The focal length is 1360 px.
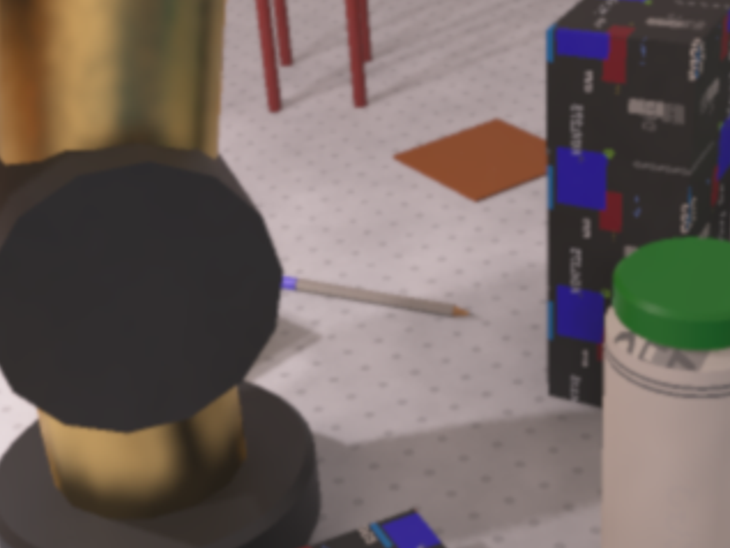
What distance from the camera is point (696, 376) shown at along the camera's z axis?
0.449 metres

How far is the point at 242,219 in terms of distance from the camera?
48.9 centimetres

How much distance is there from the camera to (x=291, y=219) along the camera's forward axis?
0.862 m

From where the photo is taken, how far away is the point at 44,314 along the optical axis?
47.8cm

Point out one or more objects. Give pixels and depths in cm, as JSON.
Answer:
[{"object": "tile", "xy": [480, 160], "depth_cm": 91.2}]

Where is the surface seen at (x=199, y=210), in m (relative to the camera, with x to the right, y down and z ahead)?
(-0.059, -0.022, 0.481)

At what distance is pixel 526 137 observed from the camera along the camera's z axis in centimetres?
93.9

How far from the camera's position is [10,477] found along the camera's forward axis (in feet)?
1.928

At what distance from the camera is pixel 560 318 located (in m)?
0.645

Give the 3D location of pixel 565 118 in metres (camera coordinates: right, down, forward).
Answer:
(0.087, -0.068, 0.594)

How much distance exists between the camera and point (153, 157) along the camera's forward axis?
1.547 ft
